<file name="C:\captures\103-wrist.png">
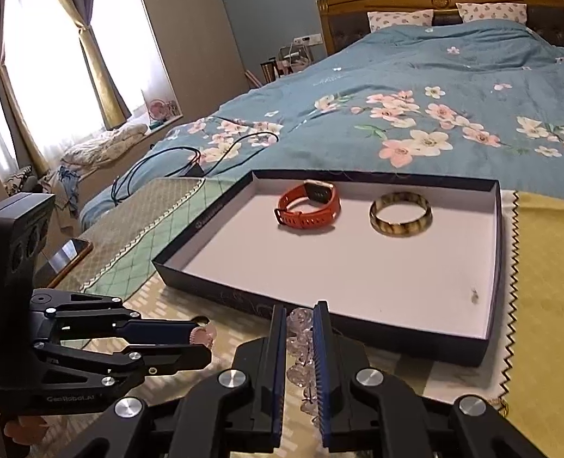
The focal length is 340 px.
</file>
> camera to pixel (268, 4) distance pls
It's roughly 2.33 metres from the lens.
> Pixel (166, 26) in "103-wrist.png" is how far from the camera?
Estimated at 2.16 metres.
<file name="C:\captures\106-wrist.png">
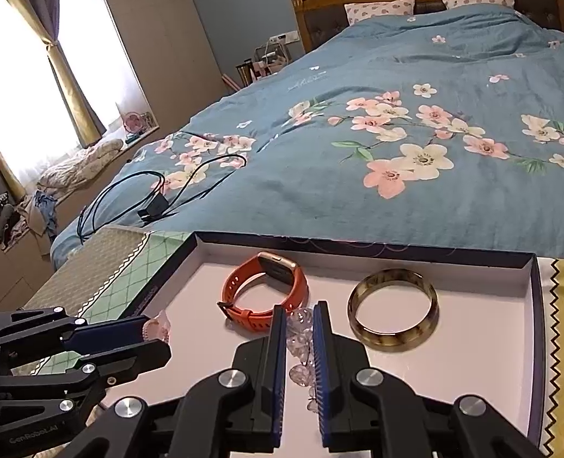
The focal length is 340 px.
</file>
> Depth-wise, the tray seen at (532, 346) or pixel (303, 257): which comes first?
I'd say the tray seen at (532, 346).
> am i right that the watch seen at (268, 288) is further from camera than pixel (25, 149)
no
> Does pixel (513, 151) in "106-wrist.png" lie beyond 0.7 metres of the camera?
no
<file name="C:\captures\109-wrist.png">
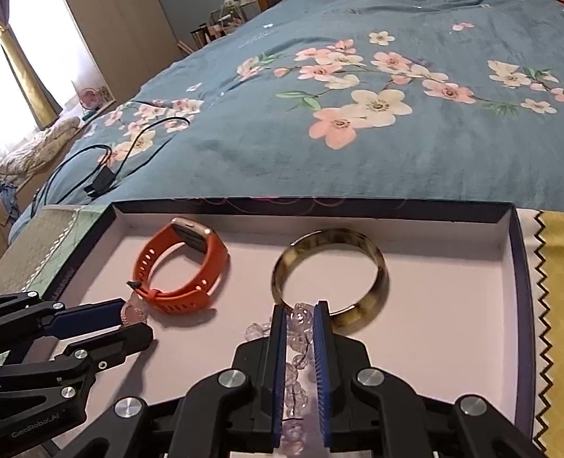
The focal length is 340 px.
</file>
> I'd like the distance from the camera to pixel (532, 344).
Depth: 0.09 metres.
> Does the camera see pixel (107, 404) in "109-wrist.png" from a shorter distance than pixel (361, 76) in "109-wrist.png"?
yes
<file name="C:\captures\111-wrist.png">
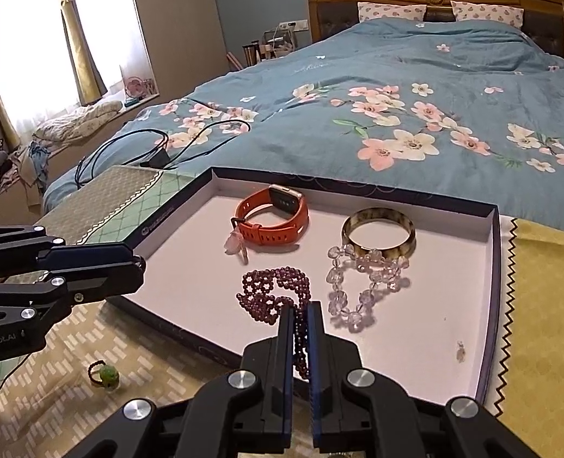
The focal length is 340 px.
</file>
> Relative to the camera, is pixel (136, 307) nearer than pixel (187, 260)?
yes
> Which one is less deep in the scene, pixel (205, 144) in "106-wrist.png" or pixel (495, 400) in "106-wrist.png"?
Pretty sure it's pixel (495, 400) in "106-wrist.png".
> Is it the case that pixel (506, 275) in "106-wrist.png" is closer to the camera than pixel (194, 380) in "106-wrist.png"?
yes
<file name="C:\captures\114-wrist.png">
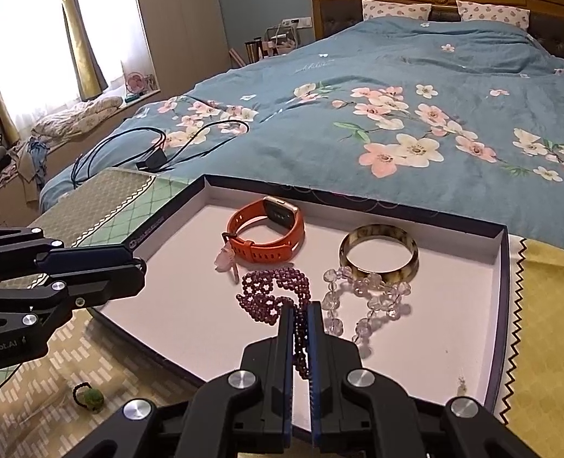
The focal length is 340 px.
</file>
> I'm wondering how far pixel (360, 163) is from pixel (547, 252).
About 0.32 metres.
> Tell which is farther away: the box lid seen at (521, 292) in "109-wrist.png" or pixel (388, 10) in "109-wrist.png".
Pixel (388, 10) in "109-wrist.png", I'd say.
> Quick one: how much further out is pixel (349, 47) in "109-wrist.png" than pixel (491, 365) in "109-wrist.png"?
Depth difference is 0.50 metres.
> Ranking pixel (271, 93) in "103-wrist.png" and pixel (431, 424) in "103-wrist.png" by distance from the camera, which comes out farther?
Pixel (271, 93) in "103-wrist.png" is farther.
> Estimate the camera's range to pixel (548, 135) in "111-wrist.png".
0.58 metres from the camera.
